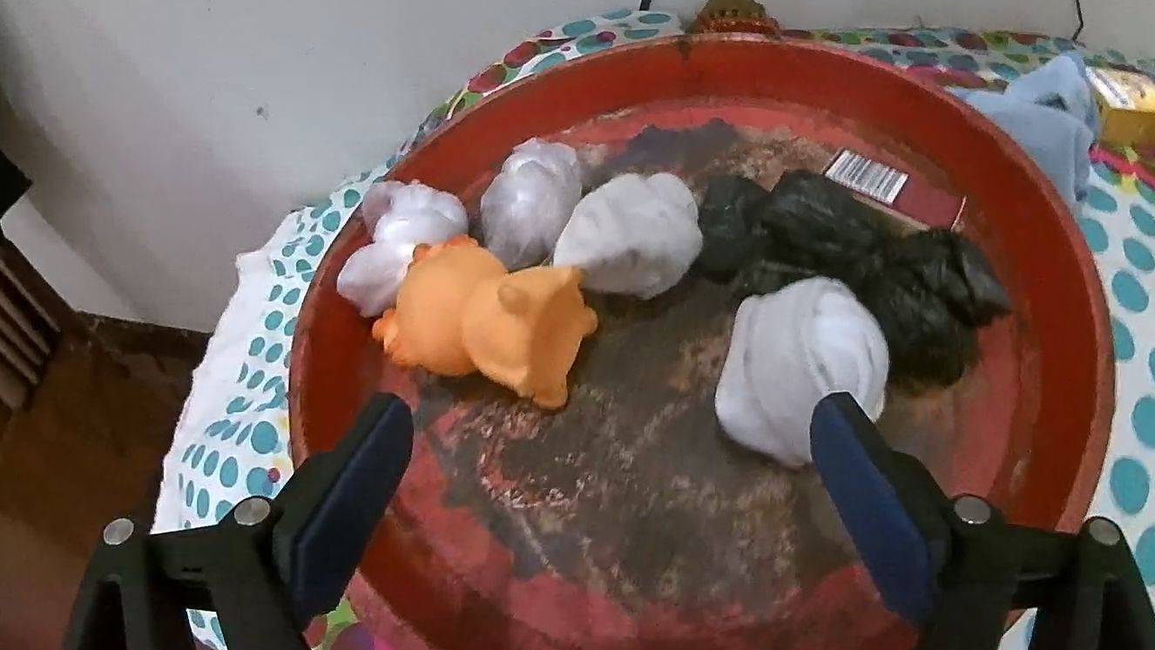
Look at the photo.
From the camera's viewpoint, should the orange toy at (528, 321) be moved right or left to close the sideways gap to the barcode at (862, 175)?
Answer:
right
If the arm must stay on the far side of the orange toy from the barcode, which side of the orange toy should it be on, right or left?
Answer:
left
If y grows downward from the top of the photo, does the orange toy have a smaller y than the barcode?
Answer:
no
Using screen coordinates where y increases downward, is the dy needed to move a cursor from the orange toy to the barcode positive or negative?
Answer:
negative
